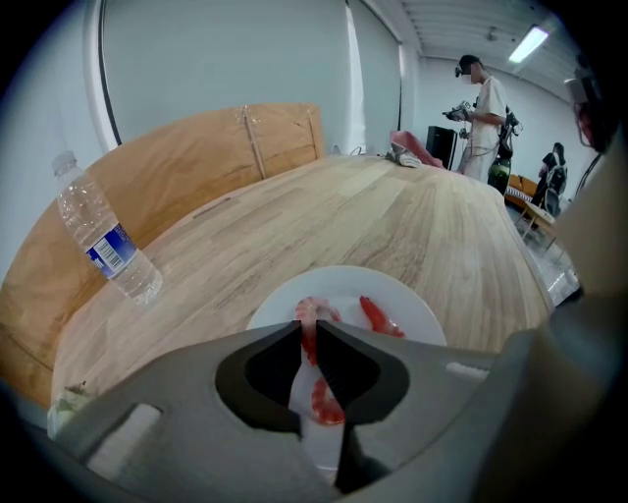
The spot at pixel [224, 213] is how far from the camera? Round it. 31 centimetres.
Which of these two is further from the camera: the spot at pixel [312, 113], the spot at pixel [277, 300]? The spot at pixel [312, 113].
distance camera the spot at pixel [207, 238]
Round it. 24 centimetres.
